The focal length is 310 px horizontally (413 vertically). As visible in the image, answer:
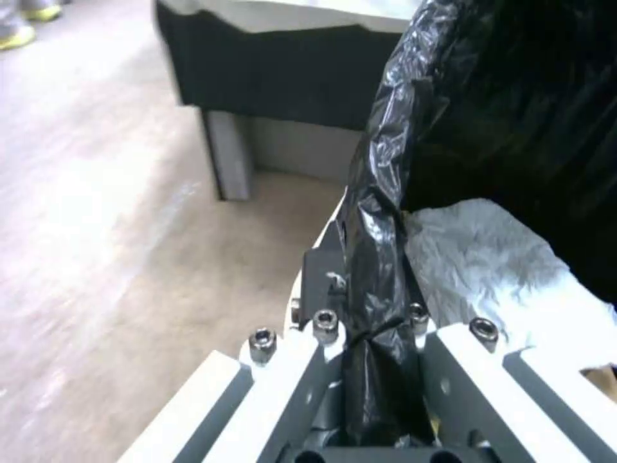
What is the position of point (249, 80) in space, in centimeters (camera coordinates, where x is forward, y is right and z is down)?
(52.2, -9.5, -19.3)

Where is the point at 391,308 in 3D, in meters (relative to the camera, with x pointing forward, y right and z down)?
(0.093, 0.026, 0.016)

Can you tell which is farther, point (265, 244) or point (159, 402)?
point (265, 244)

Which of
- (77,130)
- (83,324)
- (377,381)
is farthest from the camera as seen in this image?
(77,130)

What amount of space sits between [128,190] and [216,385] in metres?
0.792

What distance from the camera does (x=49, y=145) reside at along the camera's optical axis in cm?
89.0

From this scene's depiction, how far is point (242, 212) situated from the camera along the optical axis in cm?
70.2

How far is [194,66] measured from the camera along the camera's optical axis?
525 mm

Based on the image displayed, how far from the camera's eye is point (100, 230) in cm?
66.9

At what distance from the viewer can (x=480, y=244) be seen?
206 mm

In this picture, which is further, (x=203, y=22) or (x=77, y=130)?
(x=77, y=130)

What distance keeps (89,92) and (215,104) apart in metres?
0.792

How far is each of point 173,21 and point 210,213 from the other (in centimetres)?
29.4

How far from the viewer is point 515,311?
0.183m

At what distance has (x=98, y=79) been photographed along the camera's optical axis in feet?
3.659

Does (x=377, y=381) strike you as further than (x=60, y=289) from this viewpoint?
No

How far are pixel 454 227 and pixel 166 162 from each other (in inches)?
30.01

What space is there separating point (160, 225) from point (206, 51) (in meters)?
0.307

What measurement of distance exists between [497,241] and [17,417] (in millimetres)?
640

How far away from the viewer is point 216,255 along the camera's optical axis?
0.617 metres

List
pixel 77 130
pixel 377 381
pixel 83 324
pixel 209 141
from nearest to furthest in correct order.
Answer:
pixel 377 381 < pixel 83 324 < pixel 209 141 < pixel 77 130

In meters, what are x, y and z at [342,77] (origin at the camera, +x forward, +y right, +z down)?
(0.478, 0.056, -0.181)

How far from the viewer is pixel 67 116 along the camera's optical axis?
97.8 cm
